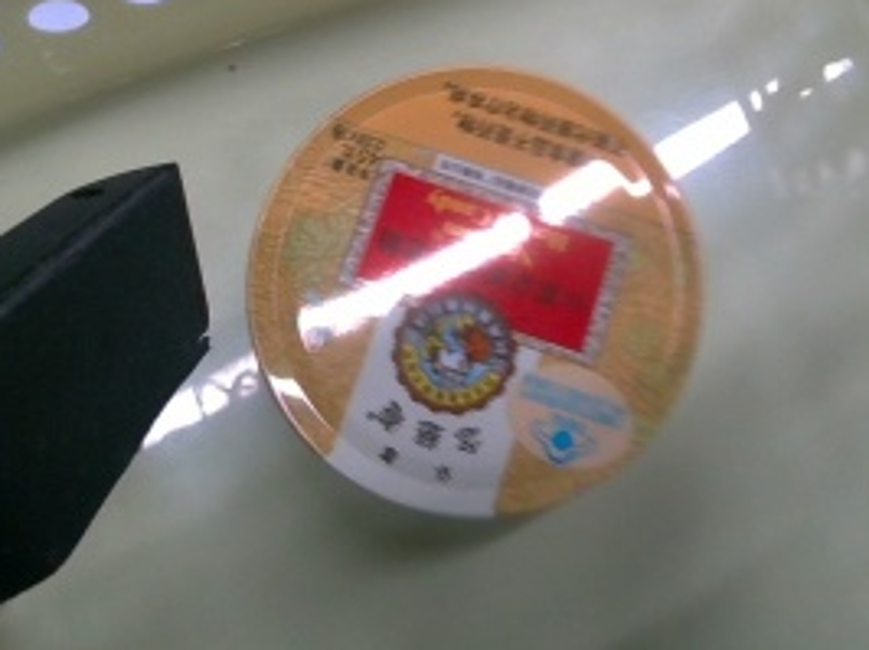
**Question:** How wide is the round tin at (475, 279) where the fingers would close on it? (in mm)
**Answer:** ~67 millimeters

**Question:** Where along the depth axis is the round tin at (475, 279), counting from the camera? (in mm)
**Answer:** ~107 millimeters

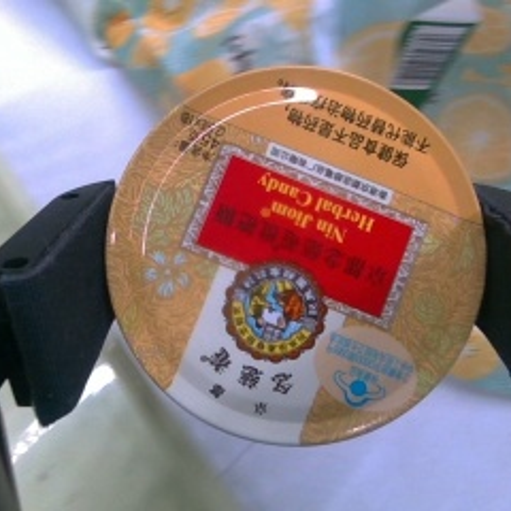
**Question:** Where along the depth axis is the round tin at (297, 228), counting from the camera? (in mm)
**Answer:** ~79 millimeters

